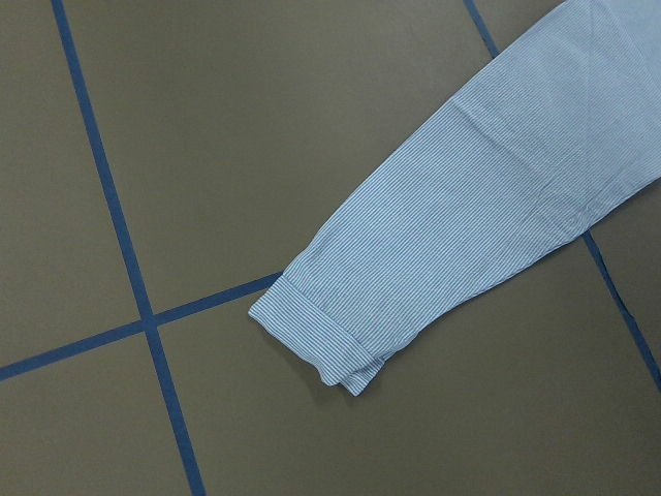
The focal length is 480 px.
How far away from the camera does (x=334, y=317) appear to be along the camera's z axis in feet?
1.326

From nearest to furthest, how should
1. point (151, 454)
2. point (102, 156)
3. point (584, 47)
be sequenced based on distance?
point (151, 454), point (102, 156), point (584, 47)

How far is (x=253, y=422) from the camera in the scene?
38.5 centimetres

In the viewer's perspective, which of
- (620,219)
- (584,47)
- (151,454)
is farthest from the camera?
(584,47)

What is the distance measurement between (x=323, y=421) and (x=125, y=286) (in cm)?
19.8

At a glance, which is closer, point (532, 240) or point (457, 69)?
point (532, 240)

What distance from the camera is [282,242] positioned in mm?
425

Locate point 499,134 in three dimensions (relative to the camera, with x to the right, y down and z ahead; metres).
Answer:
(0.162, -0.112, 0.464)

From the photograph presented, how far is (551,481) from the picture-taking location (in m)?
0.395

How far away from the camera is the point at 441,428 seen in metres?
0.398

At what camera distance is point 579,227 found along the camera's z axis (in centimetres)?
45.1

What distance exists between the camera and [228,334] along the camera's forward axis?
40.0cm

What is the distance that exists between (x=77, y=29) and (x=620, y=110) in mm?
547

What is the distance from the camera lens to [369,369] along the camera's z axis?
403 mm

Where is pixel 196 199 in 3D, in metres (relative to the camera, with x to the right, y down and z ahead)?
(-0.119, -0.045, 0.426)

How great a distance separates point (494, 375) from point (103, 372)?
323 mm

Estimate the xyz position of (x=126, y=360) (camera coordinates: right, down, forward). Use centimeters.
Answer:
(-16.5, 8.8, 38.7)

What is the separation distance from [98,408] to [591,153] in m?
0.499

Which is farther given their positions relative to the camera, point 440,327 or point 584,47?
point 584,47

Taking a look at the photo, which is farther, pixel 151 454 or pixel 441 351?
pixel 441 351

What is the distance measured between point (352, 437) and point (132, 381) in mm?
182

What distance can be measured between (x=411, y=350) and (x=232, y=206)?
20.2 cm

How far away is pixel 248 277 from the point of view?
1.360 feet
